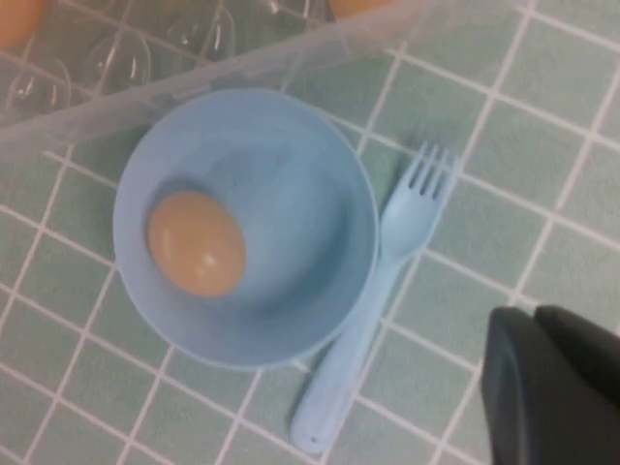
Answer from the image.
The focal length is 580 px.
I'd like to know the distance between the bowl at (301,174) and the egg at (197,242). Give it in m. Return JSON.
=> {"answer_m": 0.065}
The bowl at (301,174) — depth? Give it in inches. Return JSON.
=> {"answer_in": 11.6}
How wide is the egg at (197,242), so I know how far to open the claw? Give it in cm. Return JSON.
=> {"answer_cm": 4.2}
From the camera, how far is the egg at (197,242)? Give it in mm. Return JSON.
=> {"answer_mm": 269}
